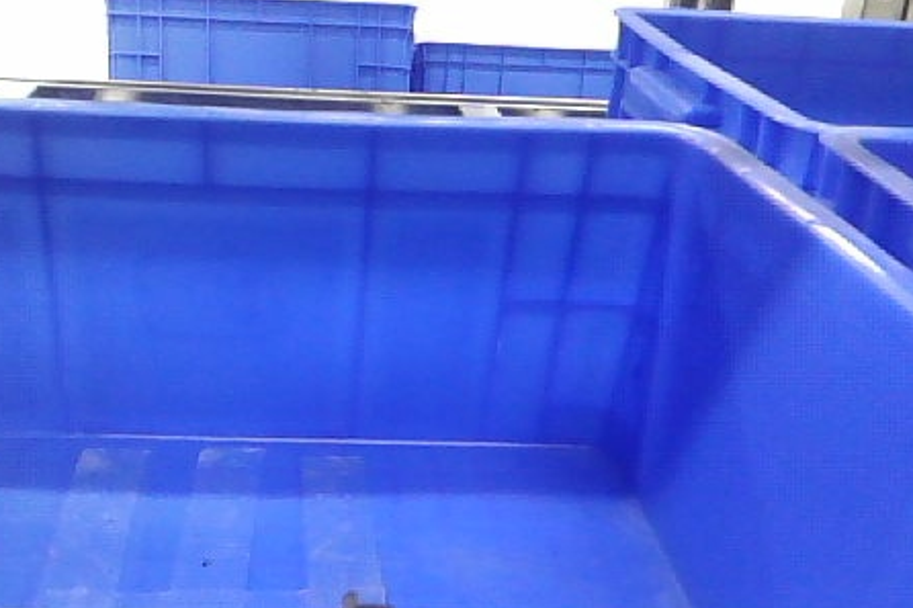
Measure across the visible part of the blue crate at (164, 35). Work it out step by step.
Real size ≈ 42.4 cm
Edges: (111, 34), (412, 49)
Apparent size = sqrt((412 - 111)^2 + (49 - 34)^2) = 301 px
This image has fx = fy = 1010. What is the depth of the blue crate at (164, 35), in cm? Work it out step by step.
Distance = focal length * real size / apparent size = 1010 * 42.4 / 301 = 142.3 cm
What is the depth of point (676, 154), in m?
0.43
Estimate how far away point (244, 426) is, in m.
0.49
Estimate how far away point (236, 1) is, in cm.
141.4
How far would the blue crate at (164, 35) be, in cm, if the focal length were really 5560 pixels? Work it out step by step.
Distance = focal length * real size / apparent size = 5560 * 42.4 / 301 = 783.2 cm
